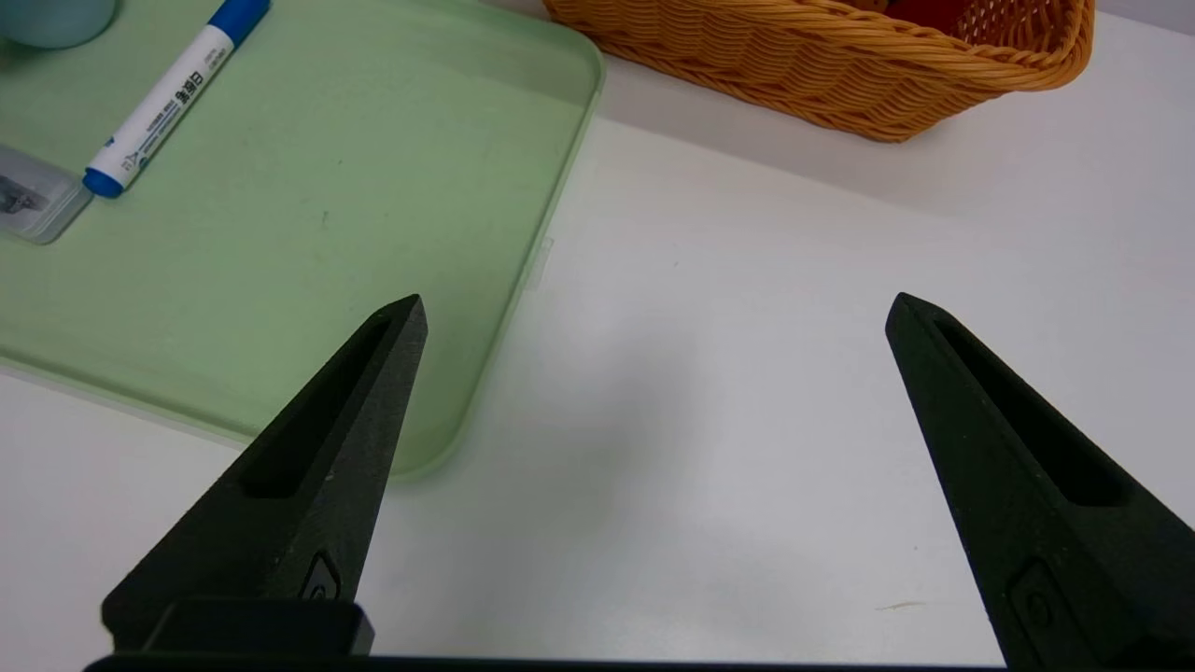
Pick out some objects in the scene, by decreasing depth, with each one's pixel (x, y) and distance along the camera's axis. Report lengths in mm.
- green tray: [352, 159]; 313 mm
- brown wicker basket: [831, 63]; 293 mm
- blue and white marker: [123, 156]; 287 mm
- clear plastic case: [39, 200]; 278 mm

